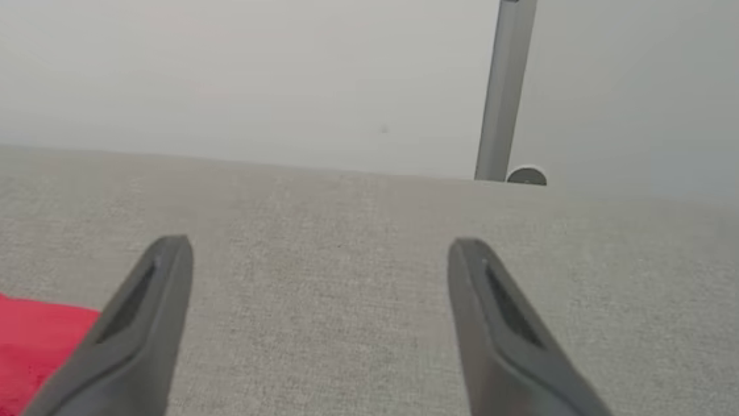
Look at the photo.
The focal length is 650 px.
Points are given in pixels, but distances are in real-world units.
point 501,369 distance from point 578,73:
0.666 m
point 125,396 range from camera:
0.078 m
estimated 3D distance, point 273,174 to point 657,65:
0.455 m
